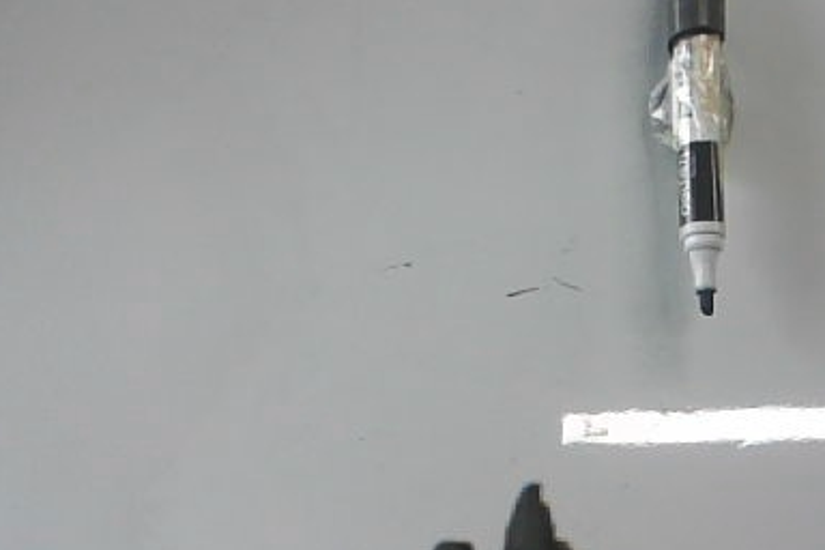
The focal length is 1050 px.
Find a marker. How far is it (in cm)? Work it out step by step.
Position in the image: (699, 80)
Endpoints: (671, 124), (731, 120)
Size in the image = √((731 - 671)² + (124 - 120)²) = 60 px
Real size ≈ 2.0 cm
Depth = focal length · real size / size in the image = 1050 · 2.0 / 60 = 35.0 cm
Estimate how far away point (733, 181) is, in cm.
37.7
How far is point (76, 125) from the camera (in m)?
0.38
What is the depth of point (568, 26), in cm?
38.6
